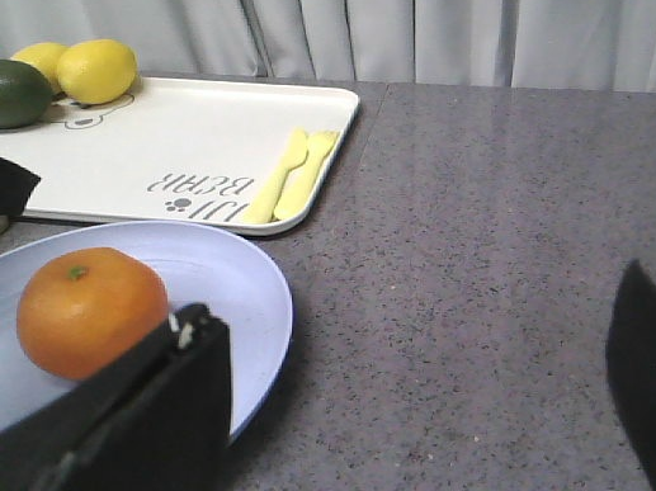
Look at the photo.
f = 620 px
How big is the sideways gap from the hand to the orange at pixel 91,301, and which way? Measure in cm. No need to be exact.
16 centimeters left.
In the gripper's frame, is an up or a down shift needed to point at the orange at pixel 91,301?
Down.
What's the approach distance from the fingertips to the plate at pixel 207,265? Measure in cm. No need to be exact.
About 27 centimeters.
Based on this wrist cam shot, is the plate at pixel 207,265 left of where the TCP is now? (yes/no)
Yes.
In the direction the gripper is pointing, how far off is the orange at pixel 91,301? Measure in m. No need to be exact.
About 0.18 meters.
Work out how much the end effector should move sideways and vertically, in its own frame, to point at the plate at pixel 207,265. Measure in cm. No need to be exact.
14 centimeters left, then 13 centimeters down.
